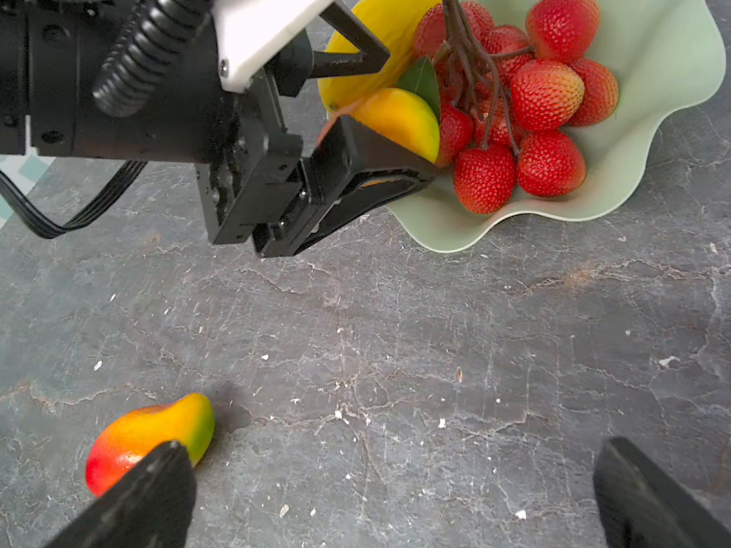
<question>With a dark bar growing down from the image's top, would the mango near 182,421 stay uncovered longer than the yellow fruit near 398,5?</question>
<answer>yes</answer>
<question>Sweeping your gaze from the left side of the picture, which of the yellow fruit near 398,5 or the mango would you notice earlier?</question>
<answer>the mango</answer>
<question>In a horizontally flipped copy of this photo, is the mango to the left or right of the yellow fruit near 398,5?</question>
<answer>right</answer>
